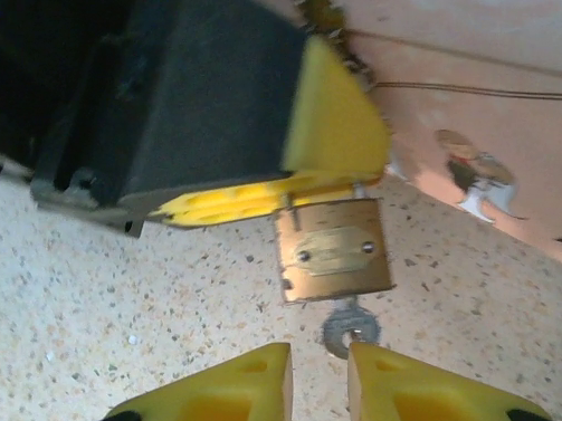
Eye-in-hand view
Operator: After spinning the image a half circle, would the pink tin @ [535, 54] lie right or left of centre?
1. left 2. right
Robot: 1
Operator: If the camera turned toward the pink tin @ [535, 54] and badly overshot, from which edge of the view would the pink tin @ [535, 54] leave, left or right?
1. right 2. left
Robot: 2
Operator: If this image were a map with north pointing down, which of the padlock or the key @ [346, 326] would lie further north?
1. the padlock 2. the key
Robot: 2
Operator: Does a band rising from the image's bottom edge touch the key @ [346, 326] before it touches the padlock?
1. yes 2. no
Robot: 1
